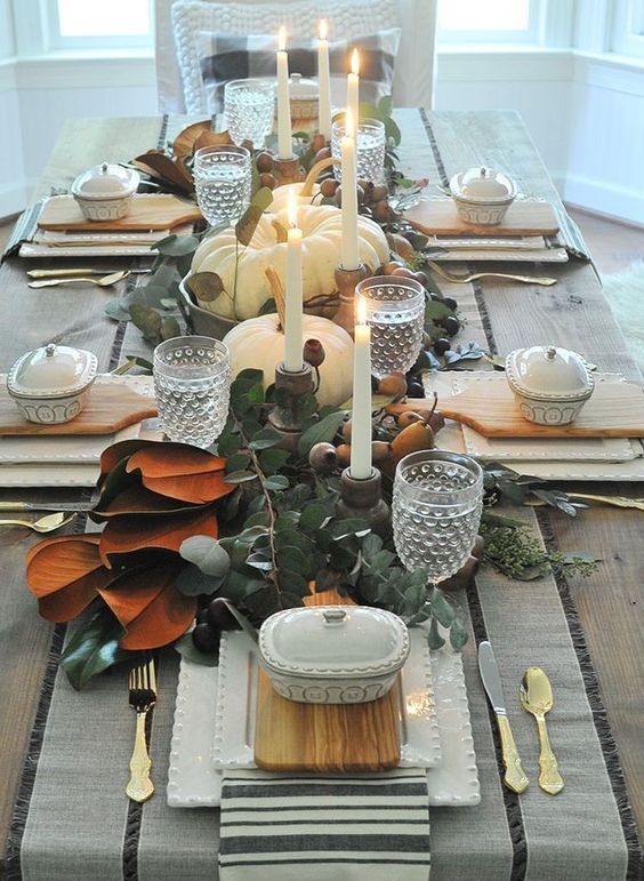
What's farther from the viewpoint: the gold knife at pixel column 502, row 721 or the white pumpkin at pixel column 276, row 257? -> white pumpkin
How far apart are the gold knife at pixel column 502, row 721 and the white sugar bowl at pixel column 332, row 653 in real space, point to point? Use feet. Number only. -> 0.6
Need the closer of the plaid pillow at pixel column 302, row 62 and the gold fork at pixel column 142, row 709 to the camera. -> gold fork
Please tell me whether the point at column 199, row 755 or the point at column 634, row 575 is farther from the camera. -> point at column 634, row 575
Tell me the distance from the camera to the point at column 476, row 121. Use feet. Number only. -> 12.1
